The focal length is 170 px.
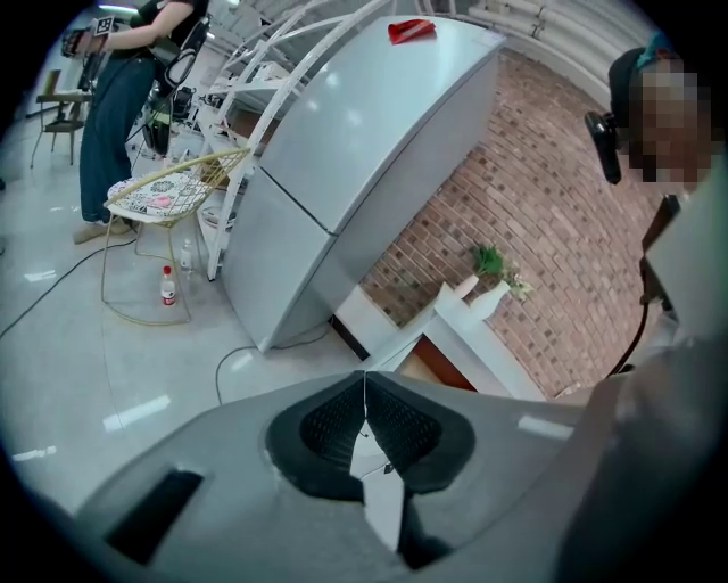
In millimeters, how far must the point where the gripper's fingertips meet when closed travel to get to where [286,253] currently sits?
492

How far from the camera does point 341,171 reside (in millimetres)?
382

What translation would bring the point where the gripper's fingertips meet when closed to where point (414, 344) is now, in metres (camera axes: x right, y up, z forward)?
(0.127, -0.097, 0.332)

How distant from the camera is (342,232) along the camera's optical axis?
468mm

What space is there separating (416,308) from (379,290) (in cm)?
24.7

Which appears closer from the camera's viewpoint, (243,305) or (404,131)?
(404,131)

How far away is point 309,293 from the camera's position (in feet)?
1.982

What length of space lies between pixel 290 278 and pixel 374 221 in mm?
333

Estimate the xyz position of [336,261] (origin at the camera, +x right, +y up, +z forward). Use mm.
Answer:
(-96, 93, 576)

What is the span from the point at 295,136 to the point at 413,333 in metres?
0.716

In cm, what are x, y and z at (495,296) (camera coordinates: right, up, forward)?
(58.7, -3.6, 66.4)

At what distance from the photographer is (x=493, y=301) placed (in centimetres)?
66.9

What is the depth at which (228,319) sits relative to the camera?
28.11 inches

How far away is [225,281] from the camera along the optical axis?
0.742 m

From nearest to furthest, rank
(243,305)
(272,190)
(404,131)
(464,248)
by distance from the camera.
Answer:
(404,131) < (272,190) < (243,305) < (464,248)

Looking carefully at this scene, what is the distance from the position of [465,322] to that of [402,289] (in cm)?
53.4

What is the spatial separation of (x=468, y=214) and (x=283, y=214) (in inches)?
33.18

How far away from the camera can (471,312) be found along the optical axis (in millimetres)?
700

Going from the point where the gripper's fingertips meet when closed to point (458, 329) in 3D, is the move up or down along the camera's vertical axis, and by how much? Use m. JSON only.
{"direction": "down", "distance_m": 0.034}

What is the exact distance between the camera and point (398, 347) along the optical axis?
1.515 ft

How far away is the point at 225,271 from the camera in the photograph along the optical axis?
727 millimetres

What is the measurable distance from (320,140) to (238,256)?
0.569 m

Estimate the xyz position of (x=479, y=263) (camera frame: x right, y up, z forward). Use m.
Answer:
(0.586, 0.128, 0.779)

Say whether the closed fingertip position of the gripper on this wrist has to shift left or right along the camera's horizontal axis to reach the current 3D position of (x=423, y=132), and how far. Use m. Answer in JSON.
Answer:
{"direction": "right", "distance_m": 0.145}

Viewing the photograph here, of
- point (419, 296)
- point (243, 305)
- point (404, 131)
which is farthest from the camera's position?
point (419, 296)

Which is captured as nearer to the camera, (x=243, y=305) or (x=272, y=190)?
(x=272, y=190)

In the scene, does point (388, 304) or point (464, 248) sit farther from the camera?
point (388, 304)
